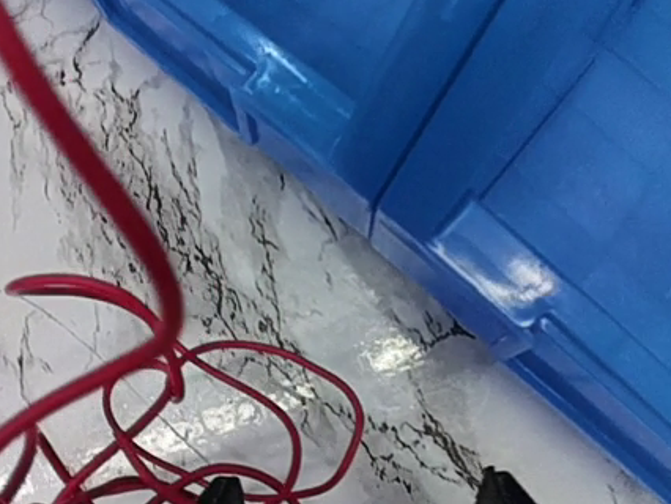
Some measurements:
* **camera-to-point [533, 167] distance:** 16.1 centimetres.
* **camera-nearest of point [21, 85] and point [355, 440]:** Point [355, 440].
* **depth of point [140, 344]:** 15.4 centimetres.
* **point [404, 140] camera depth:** 9.3 centimetres.
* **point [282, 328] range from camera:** 15.5 centimetres.
